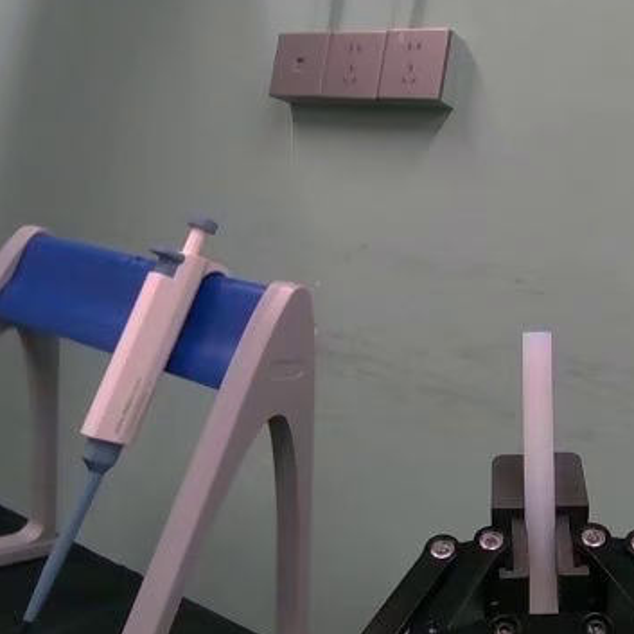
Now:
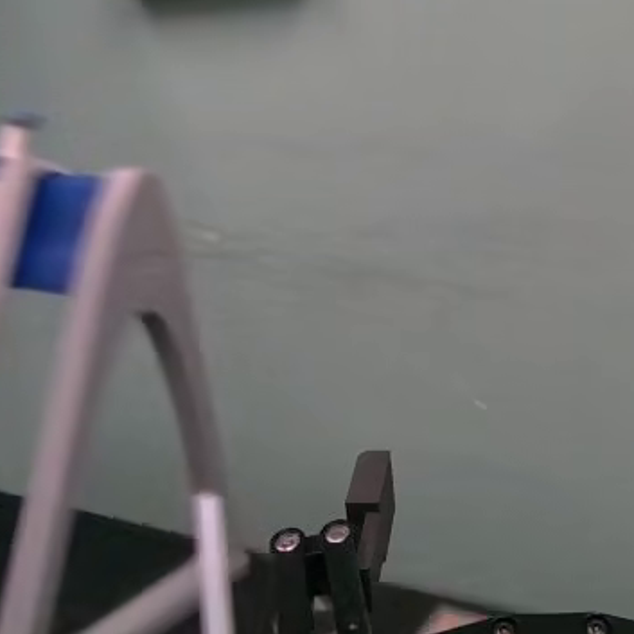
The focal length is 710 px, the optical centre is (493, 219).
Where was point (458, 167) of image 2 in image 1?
[562, 306]
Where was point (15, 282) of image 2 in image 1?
[166, 367]
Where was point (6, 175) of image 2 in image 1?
[181, 271]
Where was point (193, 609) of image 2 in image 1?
out of view
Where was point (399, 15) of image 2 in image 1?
[526, 155]
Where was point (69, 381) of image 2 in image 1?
[203, 472]
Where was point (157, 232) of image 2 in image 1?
[300, 342]
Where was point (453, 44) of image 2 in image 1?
[573, 189]
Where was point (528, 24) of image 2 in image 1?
out of view
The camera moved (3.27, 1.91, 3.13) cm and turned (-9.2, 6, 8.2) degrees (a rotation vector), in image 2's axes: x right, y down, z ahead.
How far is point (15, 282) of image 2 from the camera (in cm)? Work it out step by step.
In image 1: (166, 367)
Lens distortion: too large to triangulate
Depth by eye ≈ 40.1 cm
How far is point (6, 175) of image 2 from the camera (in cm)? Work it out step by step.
In image 1: (181, 271)
Lens distortion: too large to triangulate
Depth by eye ≈ 38.9 cm
